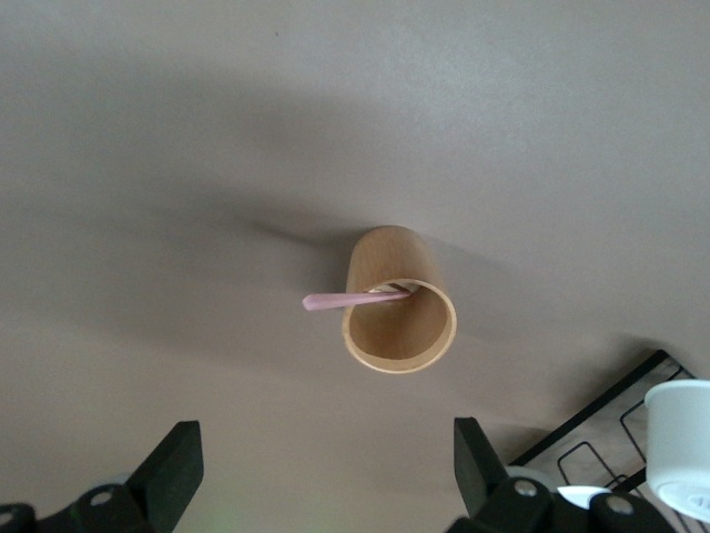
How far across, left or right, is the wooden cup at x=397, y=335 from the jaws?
Right 2 in
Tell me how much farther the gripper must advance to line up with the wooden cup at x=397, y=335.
8 in
